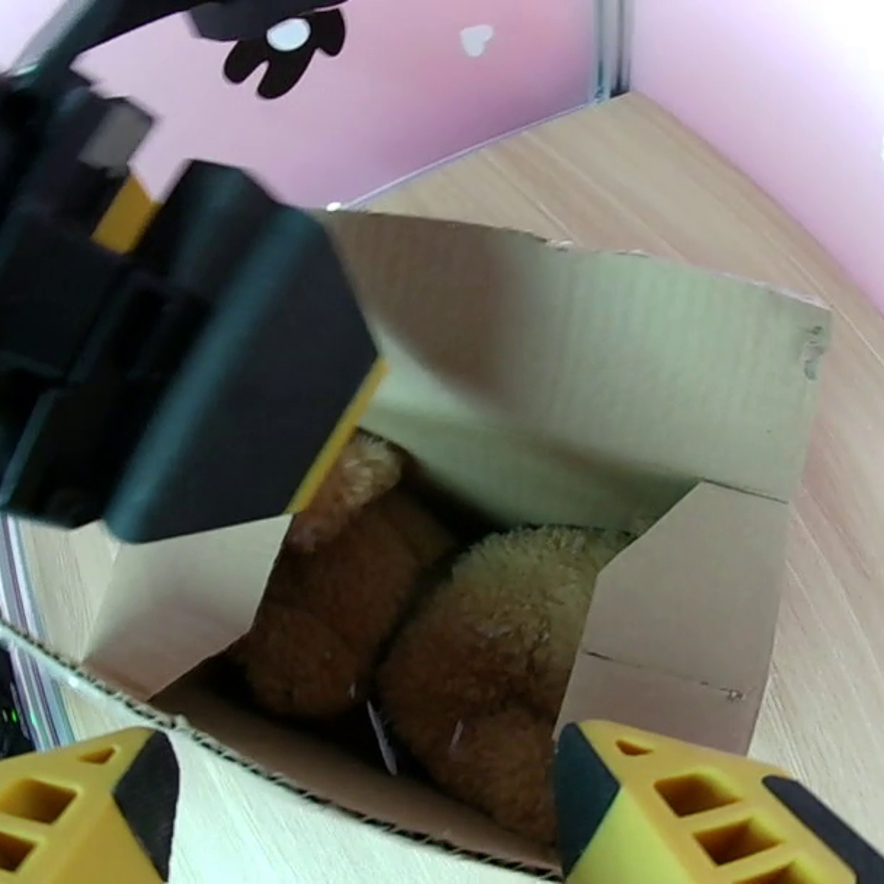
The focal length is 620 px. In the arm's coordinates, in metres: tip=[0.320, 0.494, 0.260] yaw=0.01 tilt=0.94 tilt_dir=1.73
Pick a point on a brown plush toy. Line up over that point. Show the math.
Brown plush toy: at (438, 640)
Where the gripper would land: (439, 741)
Offset right in the picture ≈ 0.001 m
Offset up in the picture ≈ 0.041 m
Picture right, in the arm's axes = (cos(yaw), sin(yaw)) = (cos(0.01), sin(0.01)) = (1.000, 0.010)
Picture up, in the arm's axes = (-sin(yaw), cos(yaw)) = (-0.010, 1.000)
Move = offset right × picture right + offset up × picture up = 0.001 × (1.000, 0.010) + 0.041 × (-0.010, 1.000) = (0.001, 0.041) m
New position = tip + move = (0.320, 0.494) + (0.001, 0.041) = (0.321, 0.535) m
Length of the move = √(0.001² + 0.041²) = 0.041 m
Lined up to begin with (within 0.02 m)? 0.041 ≥ 0.02, so no
